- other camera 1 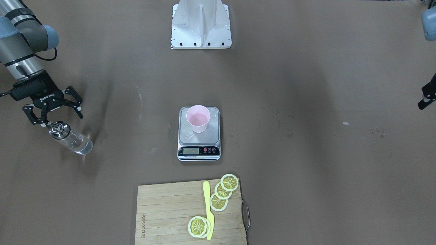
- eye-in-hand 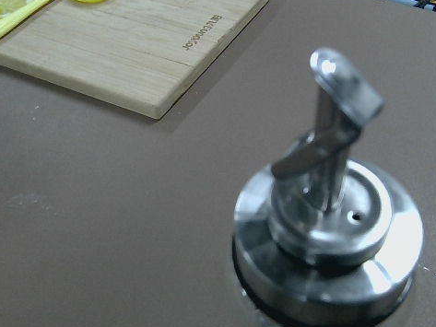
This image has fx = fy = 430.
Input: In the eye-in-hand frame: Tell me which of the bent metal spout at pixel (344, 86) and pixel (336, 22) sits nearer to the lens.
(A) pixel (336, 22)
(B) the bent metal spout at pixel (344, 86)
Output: (B)
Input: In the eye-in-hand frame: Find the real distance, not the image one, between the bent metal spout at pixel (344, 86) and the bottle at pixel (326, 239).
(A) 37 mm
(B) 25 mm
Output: (A)
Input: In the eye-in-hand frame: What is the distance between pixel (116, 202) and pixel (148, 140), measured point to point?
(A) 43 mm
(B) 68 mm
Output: (B)
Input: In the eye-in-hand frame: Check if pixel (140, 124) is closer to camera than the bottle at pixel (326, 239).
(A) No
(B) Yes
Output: (A)
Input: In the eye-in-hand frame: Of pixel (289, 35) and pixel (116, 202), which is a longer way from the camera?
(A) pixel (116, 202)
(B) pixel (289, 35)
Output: (B)
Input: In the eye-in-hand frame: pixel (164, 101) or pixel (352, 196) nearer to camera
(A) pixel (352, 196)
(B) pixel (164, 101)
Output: (A)
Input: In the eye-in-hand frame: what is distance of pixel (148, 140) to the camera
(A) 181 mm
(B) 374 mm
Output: (B)
